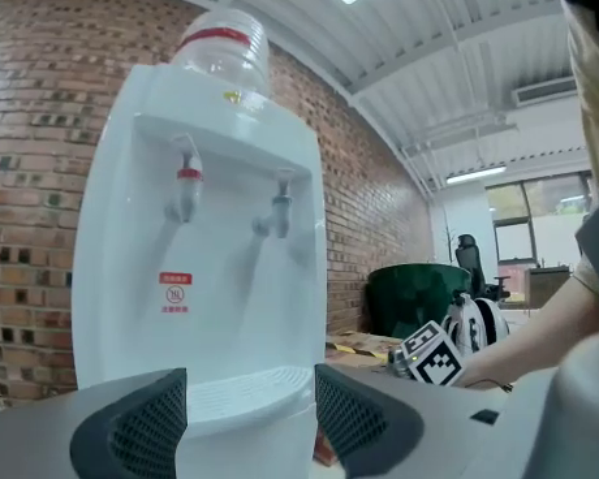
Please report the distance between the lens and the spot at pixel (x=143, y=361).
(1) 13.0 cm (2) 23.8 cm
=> (1)
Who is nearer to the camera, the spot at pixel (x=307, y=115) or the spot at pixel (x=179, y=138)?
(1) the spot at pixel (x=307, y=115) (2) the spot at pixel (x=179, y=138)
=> (2)
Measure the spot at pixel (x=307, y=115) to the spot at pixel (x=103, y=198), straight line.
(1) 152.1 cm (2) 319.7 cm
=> (1)
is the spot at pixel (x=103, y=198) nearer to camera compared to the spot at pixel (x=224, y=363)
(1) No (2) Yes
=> (2)
